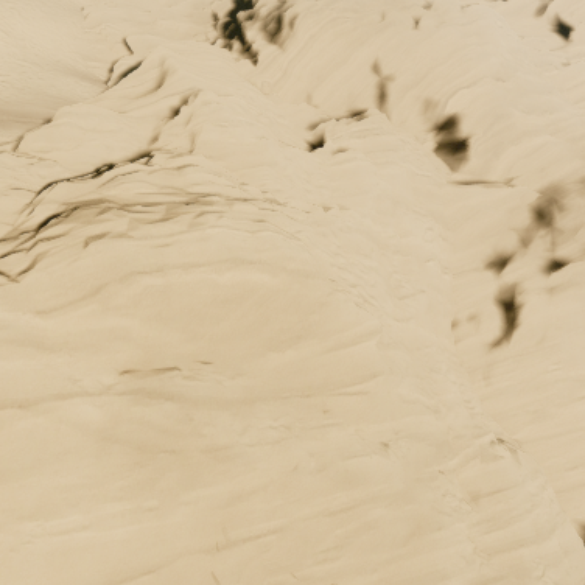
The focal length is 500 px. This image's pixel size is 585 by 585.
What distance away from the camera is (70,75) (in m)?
30.7

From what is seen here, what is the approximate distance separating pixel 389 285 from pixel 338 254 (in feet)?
10.4

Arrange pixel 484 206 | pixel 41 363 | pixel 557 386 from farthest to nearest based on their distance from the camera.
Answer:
pixel 484 206, pixel 557 386, pixel 41 363

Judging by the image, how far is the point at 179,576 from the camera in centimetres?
1525

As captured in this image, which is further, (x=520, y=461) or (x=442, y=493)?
(x=520, y=461)

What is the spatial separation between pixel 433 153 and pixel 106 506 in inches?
934

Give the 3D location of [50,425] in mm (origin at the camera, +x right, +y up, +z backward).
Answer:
(-6046, -3247, -12376)

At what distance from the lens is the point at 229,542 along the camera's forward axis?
1553 cm

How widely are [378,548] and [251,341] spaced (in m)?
7.49

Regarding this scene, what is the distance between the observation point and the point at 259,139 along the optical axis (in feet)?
68.8

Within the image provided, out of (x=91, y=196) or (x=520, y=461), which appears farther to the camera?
(x=520, y=461)

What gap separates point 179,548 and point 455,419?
11874 mm

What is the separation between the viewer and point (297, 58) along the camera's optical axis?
1081 inches

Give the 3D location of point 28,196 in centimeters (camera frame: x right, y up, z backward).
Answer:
(-926, 338, -1643)

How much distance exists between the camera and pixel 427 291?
75.0 ft

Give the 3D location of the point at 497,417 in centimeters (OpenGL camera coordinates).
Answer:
(891, -533, -2374)

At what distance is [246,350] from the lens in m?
15.4

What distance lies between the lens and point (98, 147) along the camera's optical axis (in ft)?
64.7

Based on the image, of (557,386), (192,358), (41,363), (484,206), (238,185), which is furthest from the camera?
(484,206)

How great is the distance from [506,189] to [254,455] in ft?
62.3

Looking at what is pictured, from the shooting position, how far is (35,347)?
12.4 metres

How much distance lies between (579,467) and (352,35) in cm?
2360

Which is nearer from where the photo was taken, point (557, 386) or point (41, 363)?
point (41, 363)
